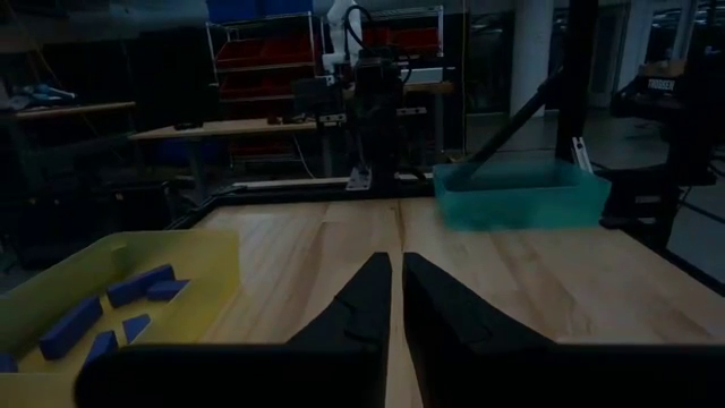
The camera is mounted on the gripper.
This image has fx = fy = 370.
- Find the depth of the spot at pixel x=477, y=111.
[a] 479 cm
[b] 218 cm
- a
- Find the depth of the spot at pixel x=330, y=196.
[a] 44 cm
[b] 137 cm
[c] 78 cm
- c
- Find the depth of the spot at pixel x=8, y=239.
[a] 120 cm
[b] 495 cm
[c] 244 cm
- c
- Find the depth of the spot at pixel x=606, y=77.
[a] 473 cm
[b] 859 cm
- a
